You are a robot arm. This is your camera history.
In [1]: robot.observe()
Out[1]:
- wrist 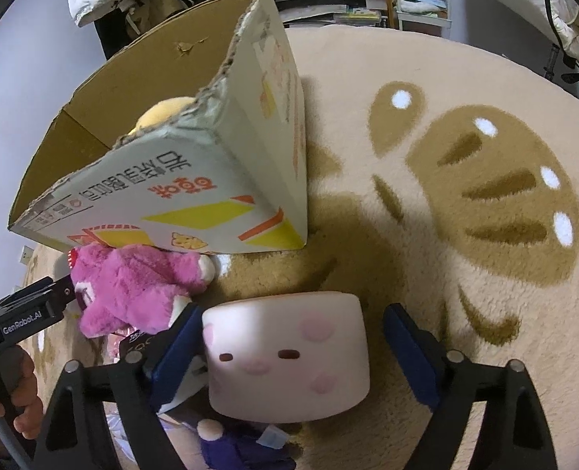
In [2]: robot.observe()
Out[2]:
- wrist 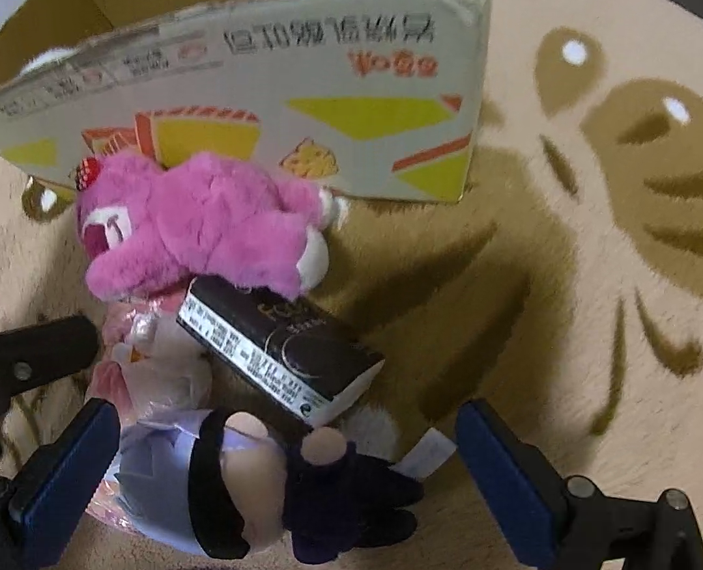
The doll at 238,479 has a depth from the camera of 0.106 m.
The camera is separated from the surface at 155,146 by 0.147 m.
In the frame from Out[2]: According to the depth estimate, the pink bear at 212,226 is 0.125 m from the camera.
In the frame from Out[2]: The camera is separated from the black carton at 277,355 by 0.119 m.
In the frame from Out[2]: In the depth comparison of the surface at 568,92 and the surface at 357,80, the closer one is the surface at 357,80.
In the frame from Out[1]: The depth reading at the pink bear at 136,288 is 0.106 m.
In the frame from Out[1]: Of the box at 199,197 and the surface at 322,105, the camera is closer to the box at 199,197.
